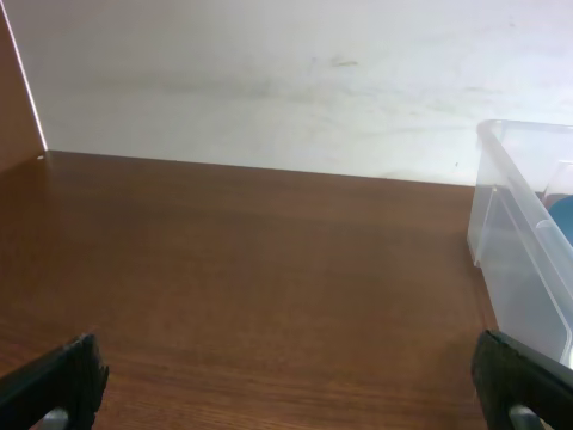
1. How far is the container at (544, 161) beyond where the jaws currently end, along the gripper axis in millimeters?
around 339 mm
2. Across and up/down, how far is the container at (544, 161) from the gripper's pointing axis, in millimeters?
right: 280 mm, down: 62 mm
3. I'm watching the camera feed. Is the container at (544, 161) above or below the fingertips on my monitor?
above
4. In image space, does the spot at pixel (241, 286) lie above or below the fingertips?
above
